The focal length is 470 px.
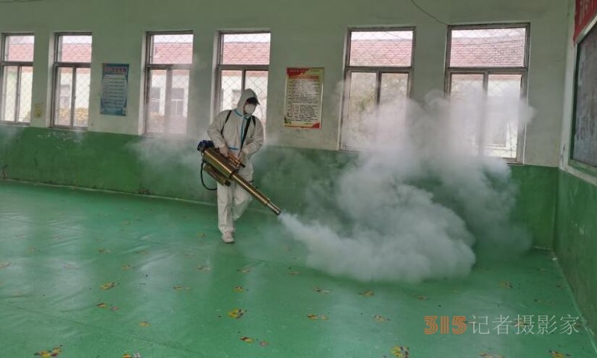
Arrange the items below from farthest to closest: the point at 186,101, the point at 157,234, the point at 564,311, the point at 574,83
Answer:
the point at 186,101 → the point at 157,234 → the point at 574,83 → the point at 564,311

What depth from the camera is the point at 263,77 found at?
707 centimetres

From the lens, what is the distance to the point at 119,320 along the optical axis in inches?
117

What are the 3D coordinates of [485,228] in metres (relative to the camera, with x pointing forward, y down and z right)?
(5.66, 0.60, 2.25)

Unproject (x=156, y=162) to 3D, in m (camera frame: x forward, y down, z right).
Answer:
(7.70, -0.28, -2.33)

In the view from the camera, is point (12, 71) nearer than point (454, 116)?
No

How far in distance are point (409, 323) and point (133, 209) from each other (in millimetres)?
4775

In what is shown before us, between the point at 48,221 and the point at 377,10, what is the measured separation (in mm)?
4972

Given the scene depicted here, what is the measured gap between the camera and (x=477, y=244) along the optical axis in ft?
18.4

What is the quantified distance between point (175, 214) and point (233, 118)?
2029 mm

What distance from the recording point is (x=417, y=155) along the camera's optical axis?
5.99 meters

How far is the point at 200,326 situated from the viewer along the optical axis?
9.68 ft

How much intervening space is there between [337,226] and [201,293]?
2.94 meters

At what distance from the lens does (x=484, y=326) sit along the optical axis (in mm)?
3164

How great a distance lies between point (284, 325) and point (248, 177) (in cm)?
252

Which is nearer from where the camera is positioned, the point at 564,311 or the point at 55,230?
the point at 564,311

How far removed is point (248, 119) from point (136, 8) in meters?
3.82

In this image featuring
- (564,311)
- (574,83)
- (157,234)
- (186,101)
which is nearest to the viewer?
(564,311)

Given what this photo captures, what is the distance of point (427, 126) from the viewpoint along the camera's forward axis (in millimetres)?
5949

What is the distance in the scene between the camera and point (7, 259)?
4.12m

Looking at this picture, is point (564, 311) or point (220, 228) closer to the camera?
point (564, 311)

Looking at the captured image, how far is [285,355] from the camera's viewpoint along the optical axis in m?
2.62

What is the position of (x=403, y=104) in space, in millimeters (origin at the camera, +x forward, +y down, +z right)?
(6172, -977, 1379)
